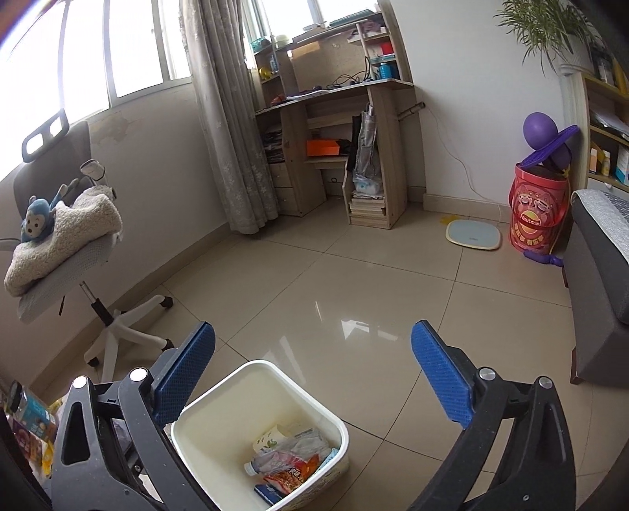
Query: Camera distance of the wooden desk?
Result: Around 1447 mm.
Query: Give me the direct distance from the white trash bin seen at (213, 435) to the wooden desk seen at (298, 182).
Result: Around 1372 mm.
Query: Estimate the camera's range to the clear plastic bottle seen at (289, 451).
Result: Around 358 mm.
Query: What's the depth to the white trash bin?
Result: Around 321 mm.
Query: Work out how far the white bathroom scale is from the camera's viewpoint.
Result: Around 949 mm.
